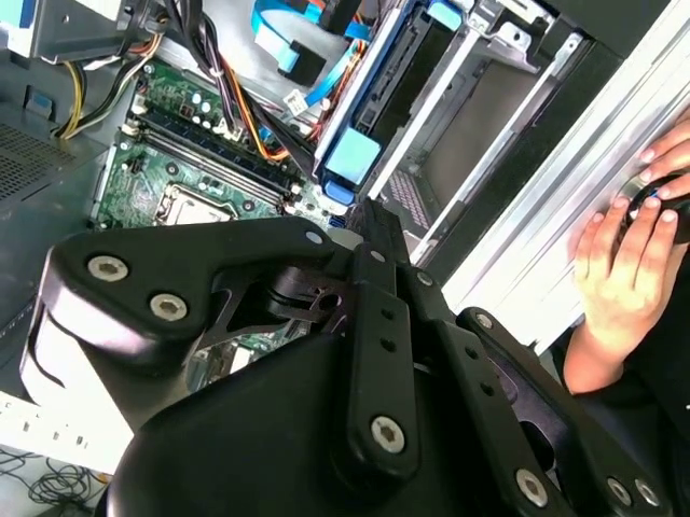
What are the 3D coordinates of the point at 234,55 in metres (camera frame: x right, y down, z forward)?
(-0.091, -0.167, 0.353)

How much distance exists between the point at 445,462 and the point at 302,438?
0.090ft

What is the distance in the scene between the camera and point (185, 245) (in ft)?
0.284

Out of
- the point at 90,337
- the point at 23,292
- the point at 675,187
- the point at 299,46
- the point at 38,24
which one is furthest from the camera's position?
the point at 675,187

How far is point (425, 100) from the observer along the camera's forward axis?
0.227m

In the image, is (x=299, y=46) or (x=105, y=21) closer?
(x=299, y=46)

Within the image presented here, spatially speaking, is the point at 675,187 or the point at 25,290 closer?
the point at 25,290

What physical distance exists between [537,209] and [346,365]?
40.3cm

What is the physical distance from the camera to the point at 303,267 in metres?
0.109

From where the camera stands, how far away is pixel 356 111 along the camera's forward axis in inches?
9.21

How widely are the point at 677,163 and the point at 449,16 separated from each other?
295 millimetres

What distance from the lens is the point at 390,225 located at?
0.516 feet

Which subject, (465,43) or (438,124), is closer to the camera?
(465,43)

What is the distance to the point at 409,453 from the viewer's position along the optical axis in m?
0.064

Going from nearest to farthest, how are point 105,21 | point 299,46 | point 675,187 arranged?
point 299,46, point 105,21, point 675,187

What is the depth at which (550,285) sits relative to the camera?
0.472 meters

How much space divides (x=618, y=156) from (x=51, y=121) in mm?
518

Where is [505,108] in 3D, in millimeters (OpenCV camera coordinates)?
(102, -94, 269)

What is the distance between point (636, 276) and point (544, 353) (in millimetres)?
171

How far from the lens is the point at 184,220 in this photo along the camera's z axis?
0.405 m

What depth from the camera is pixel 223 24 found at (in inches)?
13.45

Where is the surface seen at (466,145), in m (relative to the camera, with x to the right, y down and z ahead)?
(0.089, -0.080, 0.310)

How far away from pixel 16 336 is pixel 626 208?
1.831 ft
